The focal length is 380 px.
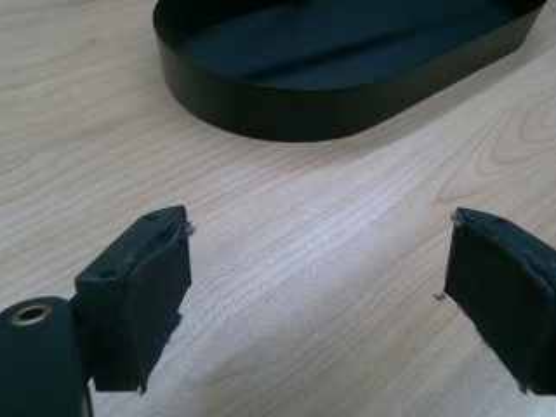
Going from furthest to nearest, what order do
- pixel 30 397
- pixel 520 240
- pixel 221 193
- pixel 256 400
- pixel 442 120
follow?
pixel 442 120 → pixel 221 193 → pixel 256 400 → pixel 520 240 → pixel 30 397

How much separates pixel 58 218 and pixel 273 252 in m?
0.092

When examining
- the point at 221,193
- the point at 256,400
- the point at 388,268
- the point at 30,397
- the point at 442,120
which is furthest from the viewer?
the point at 442,120

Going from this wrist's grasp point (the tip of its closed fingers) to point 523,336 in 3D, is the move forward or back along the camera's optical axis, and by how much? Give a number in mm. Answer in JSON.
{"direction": "back", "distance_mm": 42}

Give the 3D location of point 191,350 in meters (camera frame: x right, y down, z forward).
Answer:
(-0.029, 0.047, 0.126)

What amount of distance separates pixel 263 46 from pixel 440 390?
21.9cm

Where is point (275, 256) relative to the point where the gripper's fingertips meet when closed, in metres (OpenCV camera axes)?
(-0.012, 0.012, 0.037)

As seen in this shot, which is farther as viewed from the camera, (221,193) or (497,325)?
(221,193)

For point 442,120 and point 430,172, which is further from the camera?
point 442,120

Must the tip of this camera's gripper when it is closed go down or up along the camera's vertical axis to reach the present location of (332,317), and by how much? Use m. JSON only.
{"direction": "down", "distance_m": 0.032}

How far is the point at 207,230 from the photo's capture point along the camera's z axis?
15.7 centimetres

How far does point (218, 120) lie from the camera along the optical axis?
7.64 inches

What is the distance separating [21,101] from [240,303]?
0.171m

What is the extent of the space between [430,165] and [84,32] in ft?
0.789

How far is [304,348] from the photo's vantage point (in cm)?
12.8

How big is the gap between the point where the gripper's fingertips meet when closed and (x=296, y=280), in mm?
37

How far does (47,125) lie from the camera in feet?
0.640

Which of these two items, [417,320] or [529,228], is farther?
[529,228]

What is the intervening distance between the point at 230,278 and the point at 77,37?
0.212 m

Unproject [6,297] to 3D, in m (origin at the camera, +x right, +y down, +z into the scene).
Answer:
(-0.098, 0.032, 0.136)

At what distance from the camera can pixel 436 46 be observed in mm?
262

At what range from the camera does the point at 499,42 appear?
0.238 metres

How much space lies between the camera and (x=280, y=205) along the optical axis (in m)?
0.167

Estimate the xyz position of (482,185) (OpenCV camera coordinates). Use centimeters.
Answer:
(9.9, -1.1, 18.0)

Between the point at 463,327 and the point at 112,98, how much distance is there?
20.6 cm

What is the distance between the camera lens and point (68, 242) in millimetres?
151

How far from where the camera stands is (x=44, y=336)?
0.191ft
